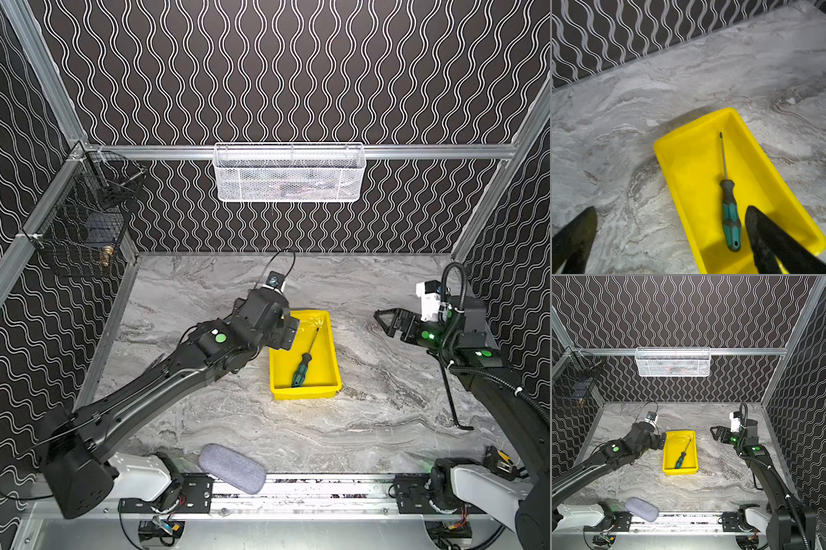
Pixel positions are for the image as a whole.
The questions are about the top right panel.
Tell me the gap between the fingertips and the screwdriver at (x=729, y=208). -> 8.9 inches
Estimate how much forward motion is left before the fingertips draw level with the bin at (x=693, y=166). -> 8.3 inches
